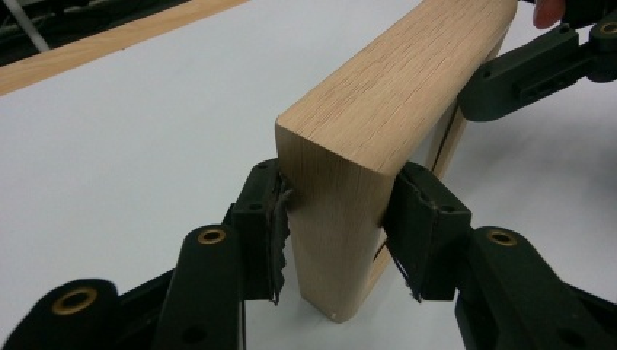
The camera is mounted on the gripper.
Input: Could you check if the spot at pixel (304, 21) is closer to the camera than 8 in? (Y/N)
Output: N
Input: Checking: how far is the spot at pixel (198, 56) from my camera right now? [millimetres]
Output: 316 mm
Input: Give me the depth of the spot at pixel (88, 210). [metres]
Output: 0.204 m
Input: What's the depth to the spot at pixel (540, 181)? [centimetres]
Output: 21.9 cm
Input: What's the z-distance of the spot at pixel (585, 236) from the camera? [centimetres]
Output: 19.2 cm
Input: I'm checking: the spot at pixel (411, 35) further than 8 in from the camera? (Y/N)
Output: N
